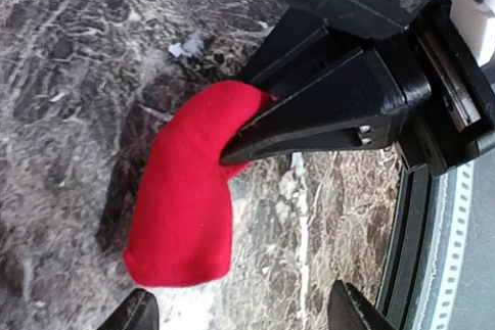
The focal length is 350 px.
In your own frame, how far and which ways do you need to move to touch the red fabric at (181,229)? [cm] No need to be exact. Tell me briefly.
Looks like 2 cm to the left, 0 cm up and 3 cm forward.
